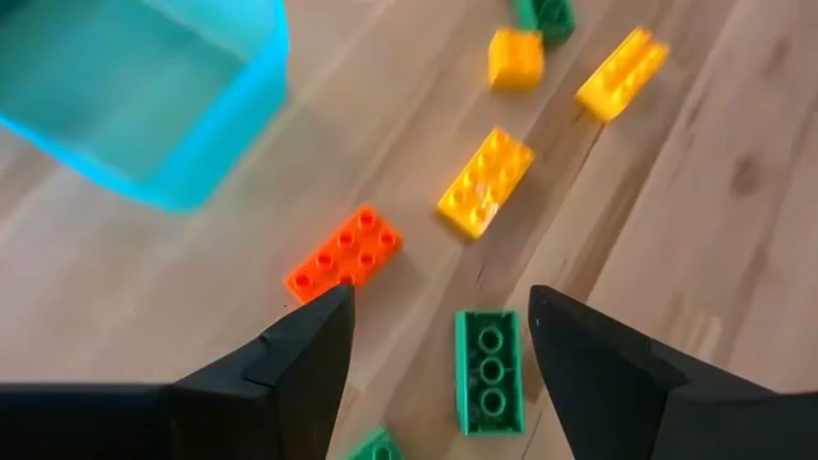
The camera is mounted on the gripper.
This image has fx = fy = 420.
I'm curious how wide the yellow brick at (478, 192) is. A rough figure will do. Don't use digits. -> Three centimetres.
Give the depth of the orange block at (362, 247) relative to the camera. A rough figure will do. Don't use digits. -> Twenty-three centimetres.
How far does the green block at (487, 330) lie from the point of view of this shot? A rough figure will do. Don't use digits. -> Twenty-three centimetres.
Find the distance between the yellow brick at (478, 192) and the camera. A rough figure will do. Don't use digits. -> Twenty-five centimetres.
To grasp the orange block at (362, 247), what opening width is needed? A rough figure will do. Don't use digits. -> Three centimetres.
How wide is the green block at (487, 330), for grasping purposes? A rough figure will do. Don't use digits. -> Three centimetres.
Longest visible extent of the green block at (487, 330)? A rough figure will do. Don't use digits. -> Six centimetres.
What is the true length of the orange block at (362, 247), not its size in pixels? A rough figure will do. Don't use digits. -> Six centimetres.
